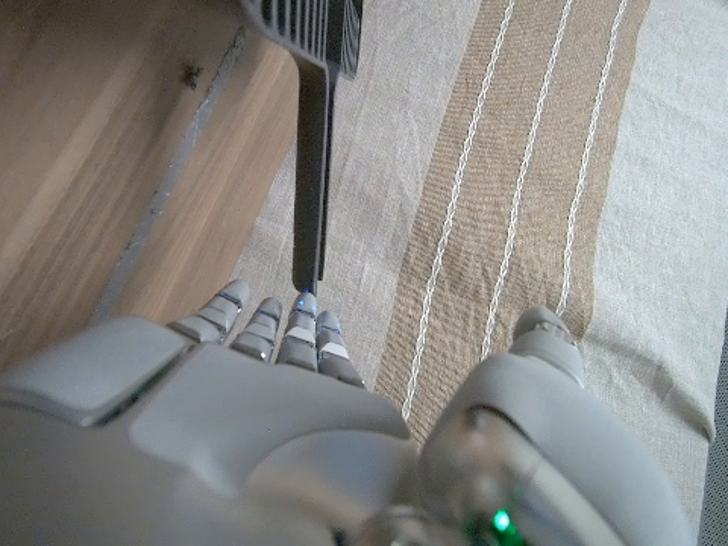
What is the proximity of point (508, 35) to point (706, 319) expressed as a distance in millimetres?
589

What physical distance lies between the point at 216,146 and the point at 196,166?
0.105ft

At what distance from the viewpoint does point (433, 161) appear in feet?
1.881

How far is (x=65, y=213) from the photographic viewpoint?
0.153 m

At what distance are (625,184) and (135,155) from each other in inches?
29.89

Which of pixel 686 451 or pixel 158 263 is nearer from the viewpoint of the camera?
pixel 158 263

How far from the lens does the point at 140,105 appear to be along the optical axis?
6.96 inches

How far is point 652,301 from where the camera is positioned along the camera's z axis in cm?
60.5

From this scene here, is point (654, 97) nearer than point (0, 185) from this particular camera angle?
No

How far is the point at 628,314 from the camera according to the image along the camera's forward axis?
582mm

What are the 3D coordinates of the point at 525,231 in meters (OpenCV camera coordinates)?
(0.268, -0.064, 0.577)

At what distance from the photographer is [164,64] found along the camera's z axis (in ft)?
0.606

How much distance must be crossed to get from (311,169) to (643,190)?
71.2 centimetres

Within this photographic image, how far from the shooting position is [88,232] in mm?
171

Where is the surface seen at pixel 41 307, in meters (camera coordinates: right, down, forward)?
(-0.157, 0.015, 0.158)

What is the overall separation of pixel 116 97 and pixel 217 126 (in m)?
0.118

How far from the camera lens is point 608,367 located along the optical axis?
0.568 m

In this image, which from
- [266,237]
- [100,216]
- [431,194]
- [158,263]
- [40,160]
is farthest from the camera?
[431,194]

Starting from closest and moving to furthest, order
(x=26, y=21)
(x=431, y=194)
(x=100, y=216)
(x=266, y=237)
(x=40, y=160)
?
(x=26, y=21) → (x=40, y=160) → (x=100, y=216) → (x=266, y=237) → (x=431, y=194)

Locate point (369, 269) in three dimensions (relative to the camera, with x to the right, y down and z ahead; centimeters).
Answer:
(0.7, -0.5, 52.3)

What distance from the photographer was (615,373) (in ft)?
1.864

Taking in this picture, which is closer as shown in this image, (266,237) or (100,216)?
(100,216)

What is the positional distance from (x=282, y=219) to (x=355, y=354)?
217 mm
